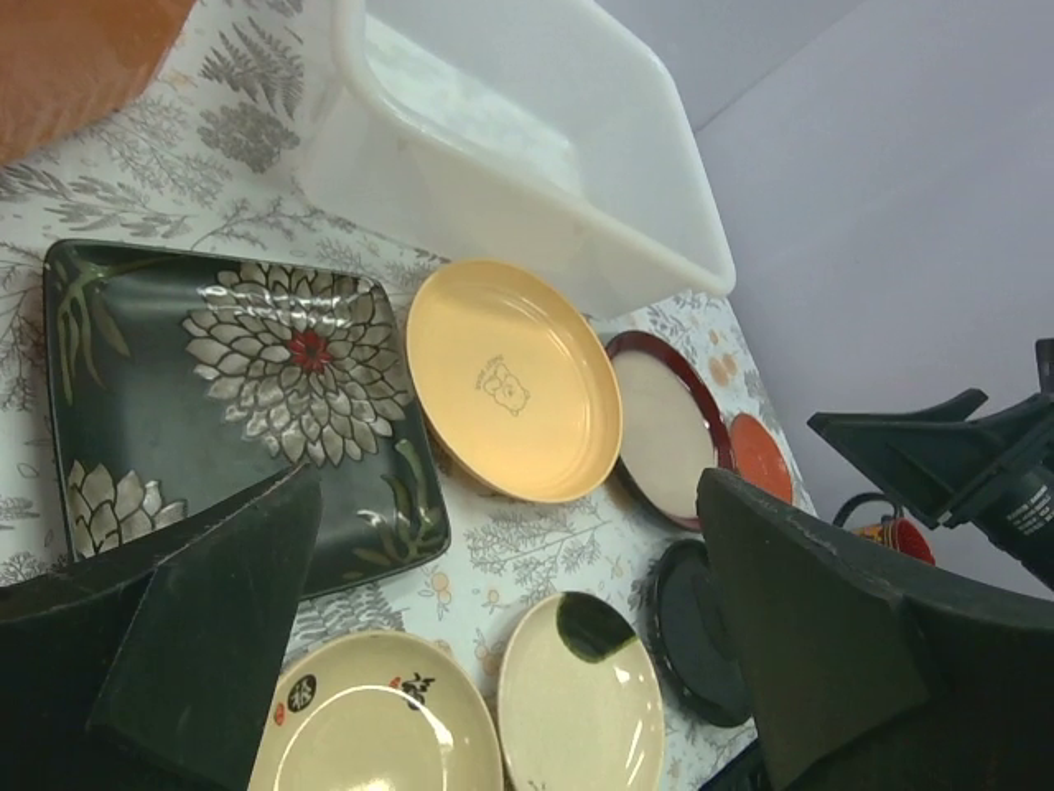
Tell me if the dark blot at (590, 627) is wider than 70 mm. No
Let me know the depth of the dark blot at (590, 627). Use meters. 0.454 m
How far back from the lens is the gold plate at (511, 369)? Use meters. 0.505 m
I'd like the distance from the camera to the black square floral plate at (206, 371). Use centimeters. 34.4 cm
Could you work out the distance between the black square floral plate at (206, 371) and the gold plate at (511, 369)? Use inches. 9.0 in
